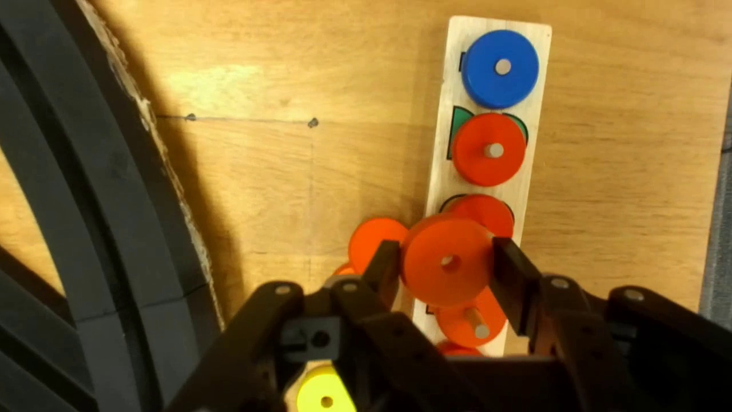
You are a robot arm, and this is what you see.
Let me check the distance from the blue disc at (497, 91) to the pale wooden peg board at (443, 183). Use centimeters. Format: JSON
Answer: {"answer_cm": 5.4}
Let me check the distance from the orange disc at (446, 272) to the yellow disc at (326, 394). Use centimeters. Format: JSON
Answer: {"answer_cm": 13.0}
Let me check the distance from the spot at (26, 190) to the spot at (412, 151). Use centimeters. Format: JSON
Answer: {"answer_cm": 19.3}
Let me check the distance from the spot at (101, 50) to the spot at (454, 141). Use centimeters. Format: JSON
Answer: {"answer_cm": 17.6}
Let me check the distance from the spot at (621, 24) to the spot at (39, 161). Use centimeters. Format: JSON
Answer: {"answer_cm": 30.2}
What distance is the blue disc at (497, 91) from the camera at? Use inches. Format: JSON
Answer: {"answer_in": 8.2}
